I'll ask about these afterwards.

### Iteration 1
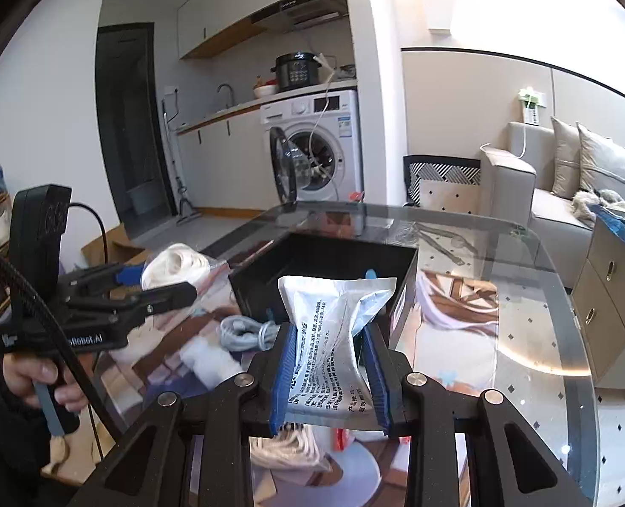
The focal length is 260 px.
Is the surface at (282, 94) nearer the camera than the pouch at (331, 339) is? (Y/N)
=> N.
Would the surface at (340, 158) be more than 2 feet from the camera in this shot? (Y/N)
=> Y.

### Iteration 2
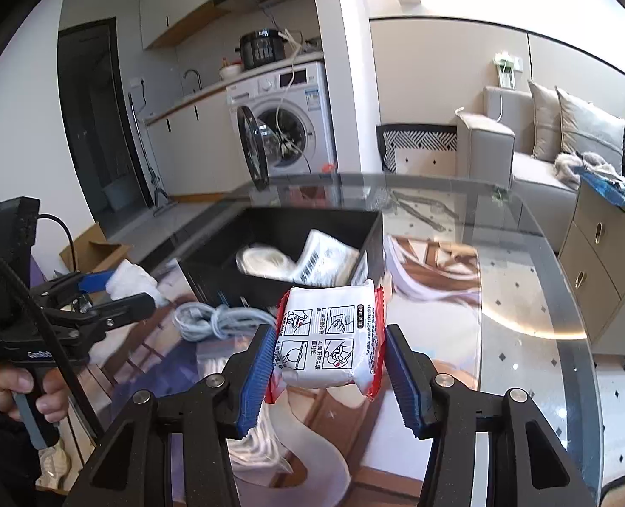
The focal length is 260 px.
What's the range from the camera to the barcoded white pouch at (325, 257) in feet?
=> About 0.8 feet.
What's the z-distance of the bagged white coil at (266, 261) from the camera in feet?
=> About 0.9 feet.
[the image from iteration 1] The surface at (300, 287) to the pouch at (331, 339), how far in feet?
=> About 0.1 feet.
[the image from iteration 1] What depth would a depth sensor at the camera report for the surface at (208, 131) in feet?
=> About 6.0 feet.
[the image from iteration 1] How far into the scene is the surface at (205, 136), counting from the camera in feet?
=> About 6.2 feet.
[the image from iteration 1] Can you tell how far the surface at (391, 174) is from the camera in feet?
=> About 4.5 feet.
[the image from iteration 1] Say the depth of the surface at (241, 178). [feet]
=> About 6.2 feet.
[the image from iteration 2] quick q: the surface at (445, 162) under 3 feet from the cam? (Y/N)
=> N.
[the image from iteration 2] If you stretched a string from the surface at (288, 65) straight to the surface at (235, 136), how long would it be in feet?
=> About 1.8 feet.
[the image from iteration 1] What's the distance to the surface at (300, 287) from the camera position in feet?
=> About 0.4 feet.
